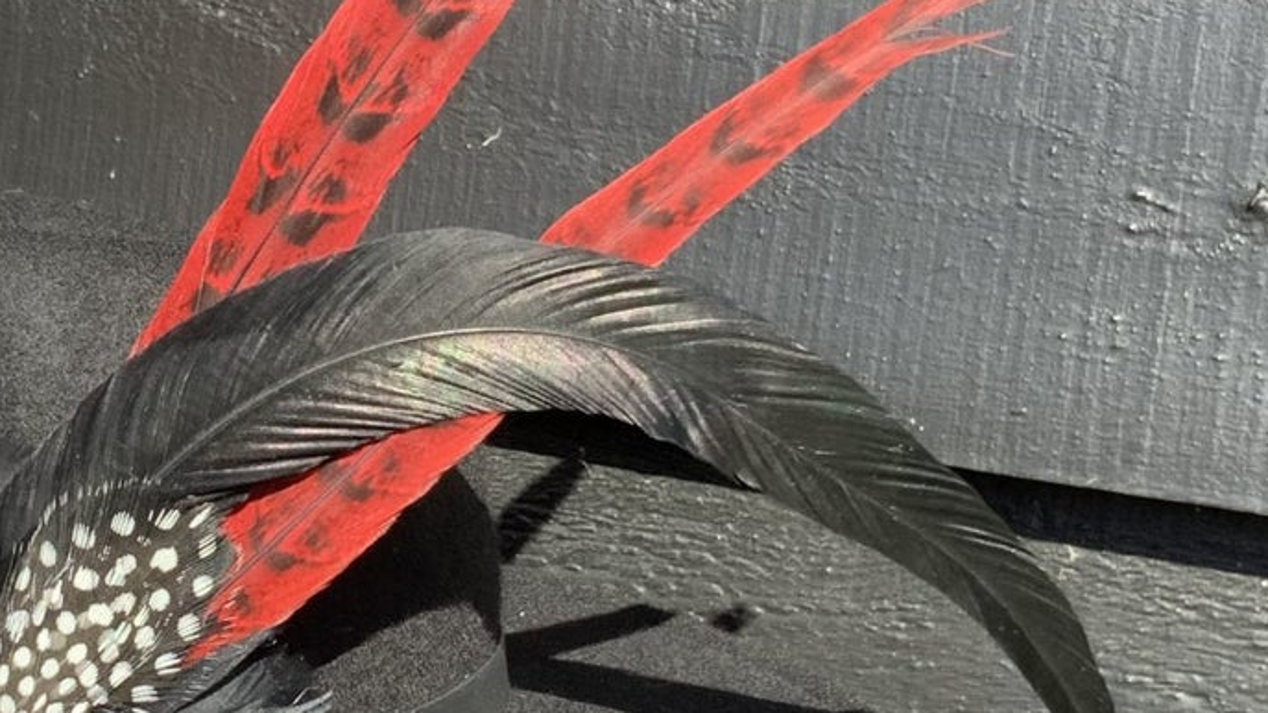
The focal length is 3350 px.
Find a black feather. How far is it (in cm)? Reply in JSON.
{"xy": [597, 359], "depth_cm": 55.5}
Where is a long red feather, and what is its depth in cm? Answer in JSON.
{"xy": [619, 228], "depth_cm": 64.7}
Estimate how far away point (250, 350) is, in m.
0.579
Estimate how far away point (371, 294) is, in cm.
57.7
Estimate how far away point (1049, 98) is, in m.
0.738
